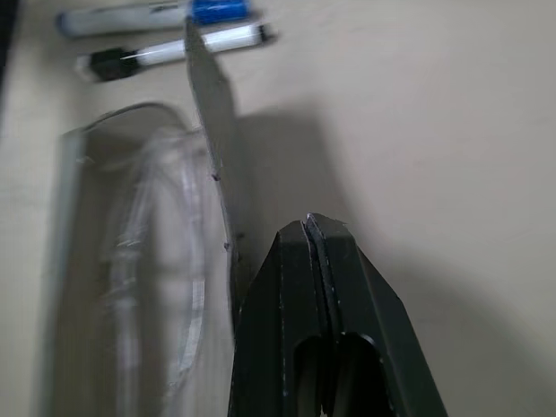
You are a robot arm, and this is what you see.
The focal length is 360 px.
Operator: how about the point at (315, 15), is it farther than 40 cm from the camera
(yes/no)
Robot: no
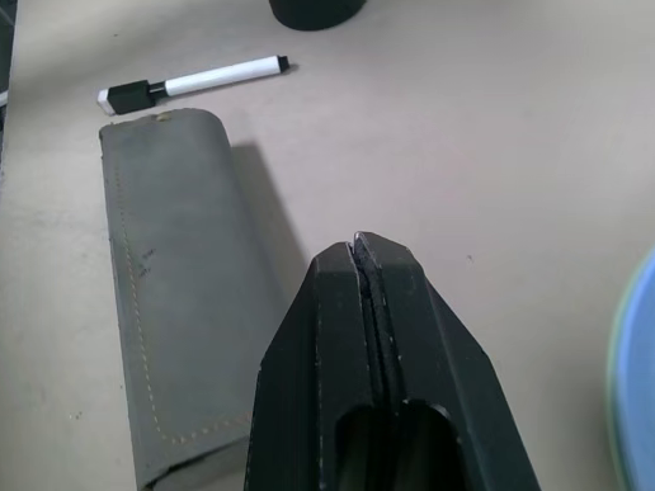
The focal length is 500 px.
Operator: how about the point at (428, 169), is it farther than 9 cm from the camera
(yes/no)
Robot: yes
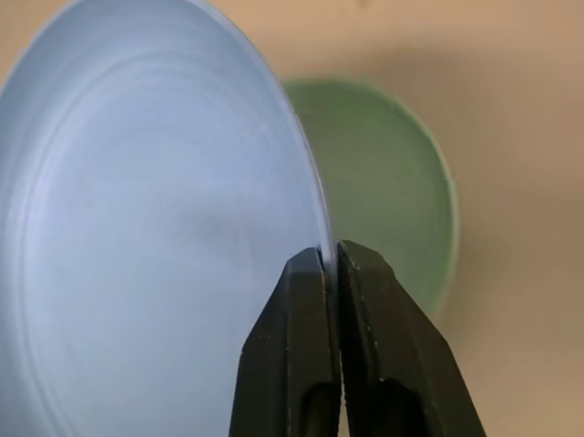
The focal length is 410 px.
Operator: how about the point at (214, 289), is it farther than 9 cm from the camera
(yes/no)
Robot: yes
